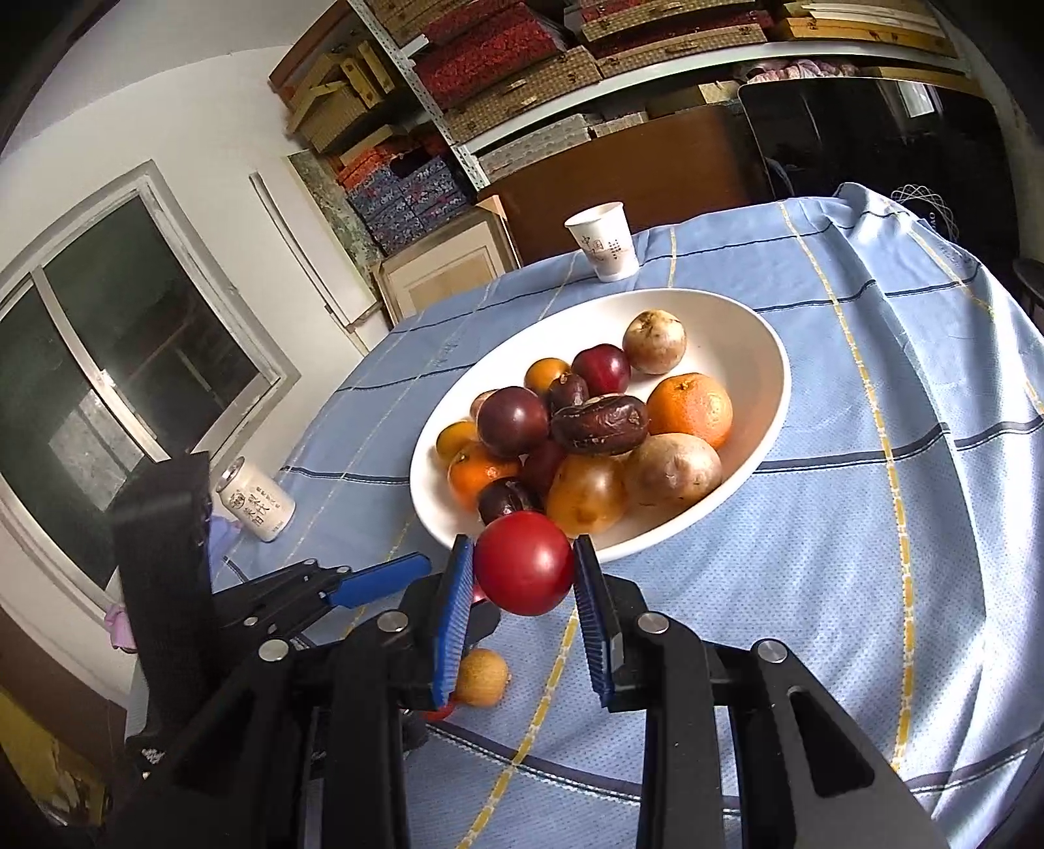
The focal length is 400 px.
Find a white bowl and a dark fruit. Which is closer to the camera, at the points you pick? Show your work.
White bowl: at (734, 346), depth ≈ 23.5 cm
Dark fruit: at (513, 416), depth ≈ 20.7 cm
Compare the depths: 20.7 < 23.5
Closer: dark fruit
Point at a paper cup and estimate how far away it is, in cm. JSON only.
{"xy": [599, 231], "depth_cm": 39.8}
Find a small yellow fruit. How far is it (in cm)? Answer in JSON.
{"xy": [483, 676], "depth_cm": 15.7}
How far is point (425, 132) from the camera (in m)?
1.302
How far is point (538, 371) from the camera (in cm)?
27.7
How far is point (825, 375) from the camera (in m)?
0.201
